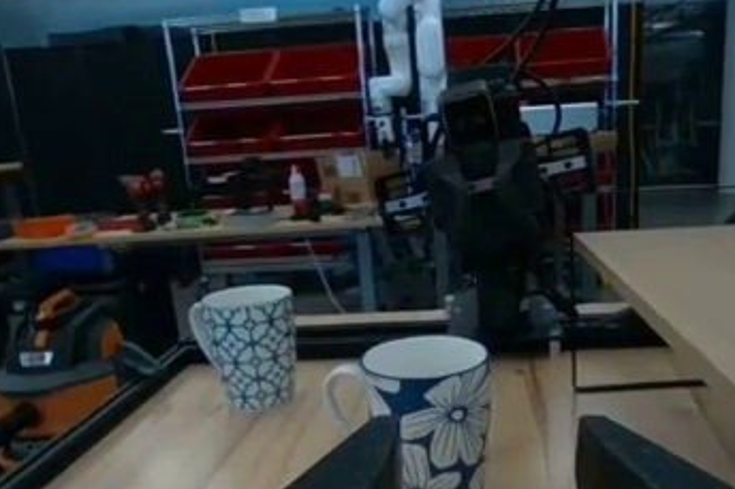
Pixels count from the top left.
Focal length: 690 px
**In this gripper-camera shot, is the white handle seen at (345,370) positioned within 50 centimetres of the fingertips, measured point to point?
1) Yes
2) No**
1

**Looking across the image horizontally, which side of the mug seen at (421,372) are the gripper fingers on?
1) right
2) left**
1

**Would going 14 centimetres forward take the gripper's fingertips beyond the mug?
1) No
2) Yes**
1

